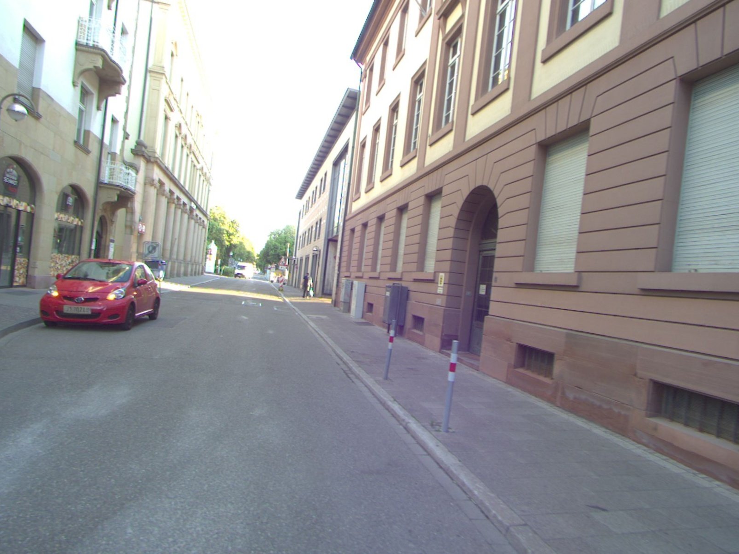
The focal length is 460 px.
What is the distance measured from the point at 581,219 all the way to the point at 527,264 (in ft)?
3.99

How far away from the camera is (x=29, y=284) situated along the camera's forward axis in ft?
46.2

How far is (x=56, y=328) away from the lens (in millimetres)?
8913

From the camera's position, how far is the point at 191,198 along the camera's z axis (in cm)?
4133

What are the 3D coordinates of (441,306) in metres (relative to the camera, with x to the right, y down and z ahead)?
(1.76, 0.69, 11.21)

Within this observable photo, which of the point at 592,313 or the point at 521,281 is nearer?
the point at 592,313

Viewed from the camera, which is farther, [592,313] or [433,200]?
[433,200]

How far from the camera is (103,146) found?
1889 cm

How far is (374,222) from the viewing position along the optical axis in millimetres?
18779

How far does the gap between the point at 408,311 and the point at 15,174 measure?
1191 centimetres

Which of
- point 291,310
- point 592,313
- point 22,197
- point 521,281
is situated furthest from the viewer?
point 291,310

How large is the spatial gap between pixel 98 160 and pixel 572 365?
19.3m

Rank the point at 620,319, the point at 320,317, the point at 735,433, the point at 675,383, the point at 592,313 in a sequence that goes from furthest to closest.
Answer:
the point at 320,317, the point at 592,313, the point at 620,319, the point at 675,383, the point at 735,433

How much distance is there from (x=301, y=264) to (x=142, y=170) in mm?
23918

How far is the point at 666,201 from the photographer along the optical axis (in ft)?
17.6

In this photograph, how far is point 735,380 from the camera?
4.32 m

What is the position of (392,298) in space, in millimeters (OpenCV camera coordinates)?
(681, 603, 13449)

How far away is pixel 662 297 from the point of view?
17.3 ft

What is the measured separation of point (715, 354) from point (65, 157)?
1822cm

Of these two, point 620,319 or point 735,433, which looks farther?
point 620,319

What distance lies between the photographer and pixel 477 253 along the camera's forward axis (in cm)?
1100

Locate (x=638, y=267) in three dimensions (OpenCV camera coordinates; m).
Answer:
(3.26, -0.11, 5.63)

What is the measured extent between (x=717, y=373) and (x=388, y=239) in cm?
1246
